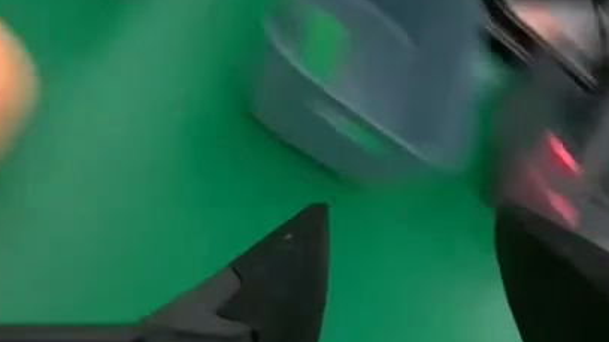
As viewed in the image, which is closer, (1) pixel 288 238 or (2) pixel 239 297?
(2) pixel 239 297

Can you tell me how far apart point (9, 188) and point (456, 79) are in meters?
0.279

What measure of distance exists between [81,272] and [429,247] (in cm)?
23.4

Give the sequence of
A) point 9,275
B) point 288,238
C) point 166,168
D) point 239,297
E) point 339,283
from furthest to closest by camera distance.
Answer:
point 339,283, point 166,168, point 9,275, point 288,238, point 239,297

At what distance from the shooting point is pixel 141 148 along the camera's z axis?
281 mm

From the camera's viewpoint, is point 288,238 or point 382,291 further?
point 382,291

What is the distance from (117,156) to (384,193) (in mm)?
185

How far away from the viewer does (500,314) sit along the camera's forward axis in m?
0.379

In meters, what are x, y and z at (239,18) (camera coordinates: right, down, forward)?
(-0.046, -0.109, 0.349)

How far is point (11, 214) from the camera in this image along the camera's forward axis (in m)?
0.240

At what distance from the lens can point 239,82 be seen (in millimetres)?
330

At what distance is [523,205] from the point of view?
38.5 cm

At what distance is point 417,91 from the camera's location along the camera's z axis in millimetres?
382

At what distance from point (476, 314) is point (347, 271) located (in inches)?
4.84

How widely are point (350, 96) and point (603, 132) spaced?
12.27 inches

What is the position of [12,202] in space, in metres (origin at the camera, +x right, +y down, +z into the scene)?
(-0.134, 0.014, 0.242)

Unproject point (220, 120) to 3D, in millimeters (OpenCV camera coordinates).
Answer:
(-52, -32, 313)

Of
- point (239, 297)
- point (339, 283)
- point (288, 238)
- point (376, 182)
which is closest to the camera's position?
point (239, 297)

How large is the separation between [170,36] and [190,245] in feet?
0.442

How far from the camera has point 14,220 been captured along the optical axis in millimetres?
240

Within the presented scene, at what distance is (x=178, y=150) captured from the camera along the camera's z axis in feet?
0.958

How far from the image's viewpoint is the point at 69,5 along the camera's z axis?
0.951ft

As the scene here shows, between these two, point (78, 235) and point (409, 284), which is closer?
point (78, 235)
